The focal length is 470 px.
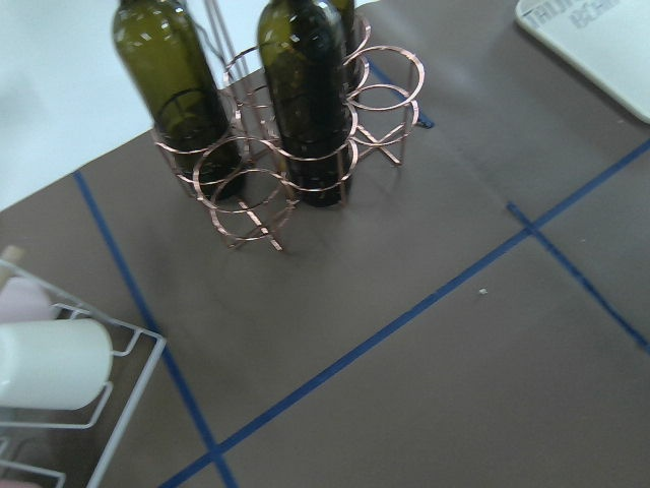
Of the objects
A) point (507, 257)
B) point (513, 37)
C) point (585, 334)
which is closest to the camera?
point (585, 334)

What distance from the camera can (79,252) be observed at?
0.55 meters

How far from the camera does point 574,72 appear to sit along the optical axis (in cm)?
61.3

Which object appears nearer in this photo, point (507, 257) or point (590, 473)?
point (590, 473)

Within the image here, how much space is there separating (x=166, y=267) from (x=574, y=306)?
0.44 meters

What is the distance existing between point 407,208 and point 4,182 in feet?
1.67

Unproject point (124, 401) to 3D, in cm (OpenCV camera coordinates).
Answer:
(-20.3, 15.6, 47.7)

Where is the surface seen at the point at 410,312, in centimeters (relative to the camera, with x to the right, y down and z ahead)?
(9.0, 6.9, 49.8)

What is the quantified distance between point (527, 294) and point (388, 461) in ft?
0.73

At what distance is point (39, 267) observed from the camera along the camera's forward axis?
547 mm

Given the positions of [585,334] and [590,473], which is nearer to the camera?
[590,473]

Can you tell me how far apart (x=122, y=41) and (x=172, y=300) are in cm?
26.5

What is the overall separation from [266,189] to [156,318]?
0.633 ft

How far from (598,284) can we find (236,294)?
38.6 cm

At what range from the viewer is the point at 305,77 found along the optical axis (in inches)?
15.56

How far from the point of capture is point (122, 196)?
58.1 centimetres

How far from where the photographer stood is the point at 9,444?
46.5 cm

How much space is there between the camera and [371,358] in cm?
48.1

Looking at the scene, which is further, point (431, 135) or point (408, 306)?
point (431, 135)

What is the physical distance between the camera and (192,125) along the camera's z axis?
1.522ft

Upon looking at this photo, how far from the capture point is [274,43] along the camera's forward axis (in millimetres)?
374

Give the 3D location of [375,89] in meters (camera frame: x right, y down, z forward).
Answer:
(0.066, -0.207, 0.623)

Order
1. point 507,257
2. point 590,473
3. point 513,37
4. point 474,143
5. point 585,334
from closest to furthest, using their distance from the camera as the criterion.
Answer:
1. point 590,473
2. point 585,334
3. point 507,257
4. point 474,143
5. point 513,37
